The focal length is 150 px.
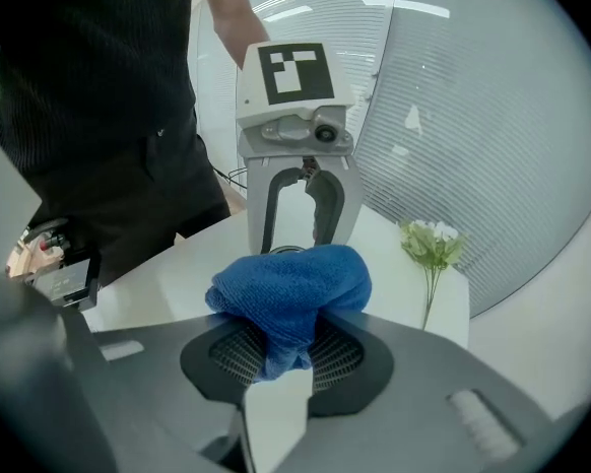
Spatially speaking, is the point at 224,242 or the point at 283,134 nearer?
the point at 283,134

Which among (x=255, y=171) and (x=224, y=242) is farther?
(x=224, y=242)

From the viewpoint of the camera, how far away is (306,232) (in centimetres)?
33.6

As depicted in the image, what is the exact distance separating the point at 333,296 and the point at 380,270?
0.253m

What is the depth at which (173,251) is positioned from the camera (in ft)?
0.822

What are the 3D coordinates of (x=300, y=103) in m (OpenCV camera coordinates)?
(0.004, -0.098, 0.090)

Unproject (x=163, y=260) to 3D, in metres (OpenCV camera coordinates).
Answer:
(-0.246, 0.047, 0.234)

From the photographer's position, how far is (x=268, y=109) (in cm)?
9.1

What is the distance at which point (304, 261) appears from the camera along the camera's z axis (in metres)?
0.088

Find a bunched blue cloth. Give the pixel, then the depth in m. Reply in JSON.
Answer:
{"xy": [291, 288], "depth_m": 0.079}

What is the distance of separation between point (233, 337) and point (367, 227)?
38.4cm

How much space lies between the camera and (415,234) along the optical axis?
30.5 cm

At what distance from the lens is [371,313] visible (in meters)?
0.230

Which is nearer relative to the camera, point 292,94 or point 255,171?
point 292,94

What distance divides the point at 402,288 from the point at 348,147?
0.948ft

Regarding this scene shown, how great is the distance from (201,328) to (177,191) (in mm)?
300

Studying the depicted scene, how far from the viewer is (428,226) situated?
27.6 centimetres

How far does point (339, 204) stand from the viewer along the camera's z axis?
0.436 ft
